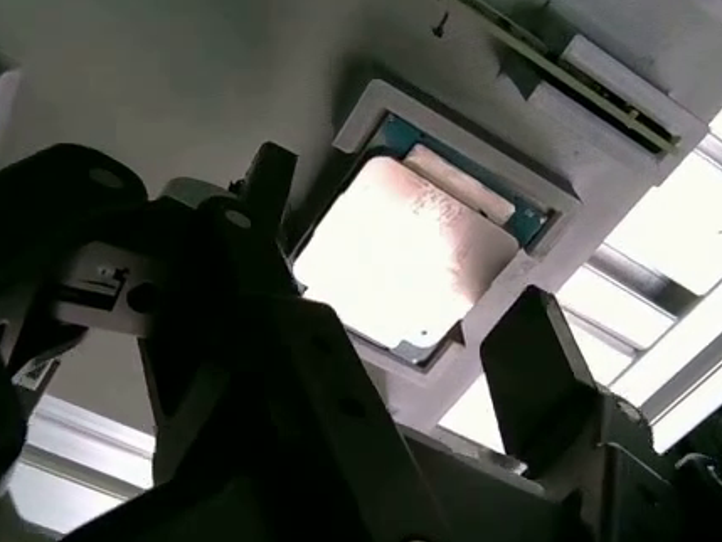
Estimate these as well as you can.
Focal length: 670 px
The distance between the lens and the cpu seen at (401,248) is 0.155 metres.
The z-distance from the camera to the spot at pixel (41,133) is 0.157 metres.
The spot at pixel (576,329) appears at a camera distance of 0.196 metres.
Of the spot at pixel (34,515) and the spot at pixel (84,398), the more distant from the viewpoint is the spot at pixel (34,515).
